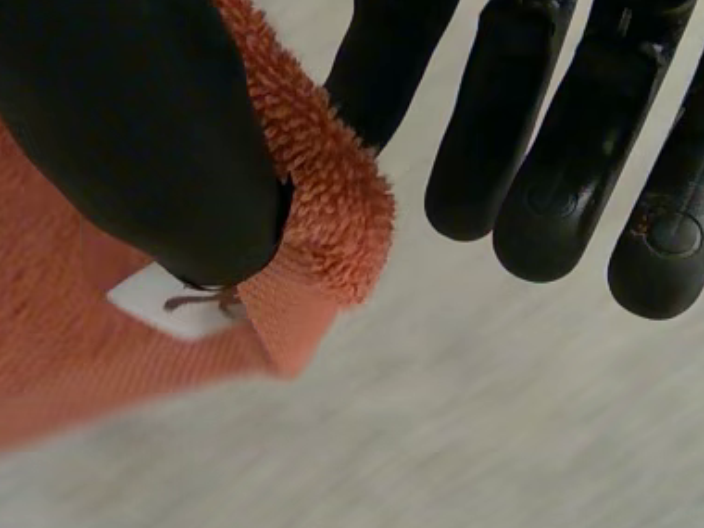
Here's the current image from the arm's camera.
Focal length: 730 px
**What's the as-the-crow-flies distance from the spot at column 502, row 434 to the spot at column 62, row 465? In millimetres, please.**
329 mm

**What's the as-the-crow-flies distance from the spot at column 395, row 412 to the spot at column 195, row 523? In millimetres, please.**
171 mm

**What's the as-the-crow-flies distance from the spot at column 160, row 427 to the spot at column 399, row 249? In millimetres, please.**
220 mm

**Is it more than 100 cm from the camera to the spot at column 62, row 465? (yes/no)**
no

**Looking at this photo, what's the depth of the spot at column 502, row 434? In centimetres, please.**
55.7 cm

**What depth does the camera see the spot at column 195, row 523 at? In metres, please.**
0.553 m

